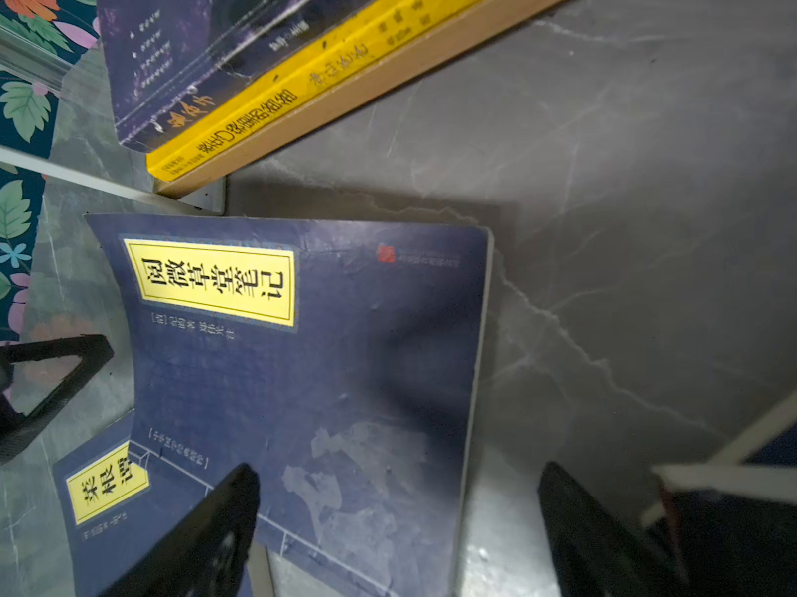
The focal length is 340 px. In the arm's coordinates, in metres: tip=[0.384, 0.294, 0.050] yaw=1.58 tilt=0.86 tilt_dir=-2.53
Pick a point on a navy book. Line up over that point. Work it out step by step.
Navy book: pixel (308, 328)
Going straight down, the gripper lands at: (426, 460)
Gap right in the image ≈ -0.047 m
Gap up in the image ≈ 0.043 m
Image right, in the arm's axes = (cos(yaw), sin(yaw)) = (cos(1.58), sin(1.58)) = (-0.009, 1.000)
Image up, in the arm's axes = (-sin(yaw), cos(yaw)) = (-1.000, -0.009)
Move = gap right × image right + gap up × image up = -0.047 × (-0.009, 1.000) + 0.043 × (-1.000, -0.009) = (-0.043, -0.047) m
New position = tip + move = (0.384, 0.294) + (-0.043, -0.047) = (0.341, 0.247) m
Distance to move = √((-0.043)² + (-0.047)²) = 0.064 m
Lined up to begin with (within 0.02 m)? 0.064 ≥ 0.02, so no
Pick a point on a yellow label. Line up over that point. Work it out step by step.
Yellow label: pixel (221, 278)
Going straight down, the gripper lands at: (426, 460)
Gap right in the image ≈ -0.088 m
Gap up in the image ≈ 0.065 m
Image right, in the arm's axes = (cos(yaw), sin(yaw)) = (cos(1.58), sin(1.58)) = (-0.009, 1.000)
Image up, in the arm's axes = (-sin(yaw), cos(yaw)) = (-1.000, -0.009)
Move = gap right × image right + gap up × image up = -0.088 × (-0.009, 1.000) + 0.065 × (-1.000, -0.009) = (-0.064, -0.089) m
New position = tip + move = (0.384, 0.294) + (-0.064, -0.089) = (0.320, 0.205) m
Distance to move = √((-0.064)² + (-0.089)²) = 0.110 m
Lined up to begin with (within 0.02 m)? 0.110 ≥ 0.02, so no
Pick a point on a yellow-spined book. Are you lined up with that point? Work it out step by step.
Yellow-spined book: pixel (387, 23)
Going straight down, the gripper lands at: (426, 460)
Gap right in the image ≈ 0.011 m, ignoring height (the point only appears left of the landing spot because of the viewpoint)
Gap up in the image ≈ 0.122 m
Image right, in the arm's axes = (cos(yaw), sin(yaw)) = (cos(1.58), sin(1.58)) = (-0.009, 1.000)
Image up, in the arm's axes = (-sin(yaw), cos(yaw)) = (-1.000, -0.009)
Move = gap right × image right + gap up × image up = 0.011 × (-0.009, 1.000) + 0.122 × (-1.000, -0.009) = (-0.122, 0.010) m
New position = tip + move = (0.384, 0.294) + (-0.122, 0.010) = (0.262, 0.304) m
Distance to move = √((-0.122)² + 0.010²) = 0.122 m
Lined up (within 0.02 m)? 0.122 ≥ 0.02, so no
